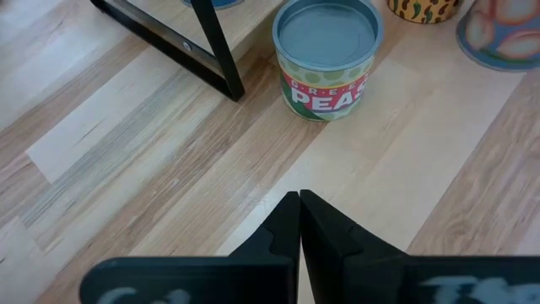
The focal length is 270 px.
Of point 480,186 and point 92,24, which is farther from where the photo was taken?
point 92,24

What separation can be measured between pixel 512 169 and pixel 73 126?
323 millimetres

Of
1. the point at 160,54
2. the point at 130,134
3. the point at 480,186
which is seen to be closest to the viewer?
the point at 480,186

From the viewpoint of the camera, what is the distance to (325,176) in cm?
18.4

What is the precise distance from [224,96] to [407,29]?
16.0 centimetres

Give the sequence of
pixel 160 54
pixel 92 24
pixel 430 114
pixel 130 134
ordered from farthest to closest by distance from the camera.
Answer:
1. pixel 92 24
2. pixel 160 54
3. pixel 130 134
4. pixel 430 114

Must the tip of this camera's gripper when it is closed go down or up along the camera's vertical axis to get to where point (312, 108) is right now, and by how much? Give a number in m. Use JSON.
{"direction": "up", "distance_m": 0.051}

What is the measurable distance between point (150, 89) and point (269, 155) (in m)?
0.121

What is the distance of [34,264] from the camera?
0.602 ft

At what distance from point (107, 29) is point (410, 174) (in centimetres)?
29.9

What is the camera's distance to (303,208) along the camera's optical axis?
0.292 feet

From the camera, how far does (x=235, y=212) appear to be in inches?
7.17

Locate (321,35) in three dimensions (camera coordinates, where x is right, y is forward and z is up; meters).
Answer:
(0.030, 0.166, 0.073)

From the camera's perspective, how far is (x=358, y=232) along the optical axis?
70 mm

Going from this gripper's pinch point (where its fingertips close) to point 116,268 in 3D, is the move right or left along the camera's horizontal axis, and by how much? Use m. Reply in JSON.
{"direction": "left", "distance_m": 0.031}

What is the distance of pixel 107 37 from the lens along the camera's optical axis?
0.260 meters

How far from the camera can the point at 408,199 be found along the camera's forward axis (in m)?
0.172

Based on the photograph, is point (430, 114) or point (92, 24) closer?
point (430, 114)

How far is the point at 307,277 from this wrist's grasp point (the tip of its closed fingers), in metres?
0.074

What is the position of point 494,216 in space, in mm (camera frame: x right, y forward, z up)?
(133, 162, -37)

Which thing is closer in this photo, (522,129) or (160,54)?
(522,129)

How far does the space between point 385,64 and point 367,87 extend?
0.086 feet

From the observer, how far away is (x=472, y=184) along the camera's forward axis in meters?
0.171

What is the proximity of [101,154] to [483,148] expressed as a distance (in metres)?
0.274

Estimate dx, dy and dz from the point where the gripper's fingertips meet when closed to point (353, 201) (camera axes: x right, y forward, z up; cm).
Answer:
(4.2, 6.6, -1.0)

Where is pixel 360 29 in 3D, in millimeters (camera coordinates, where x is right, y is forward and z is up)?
(52, 162, 75)

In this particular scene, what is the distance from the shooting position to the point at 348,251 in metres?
0.060
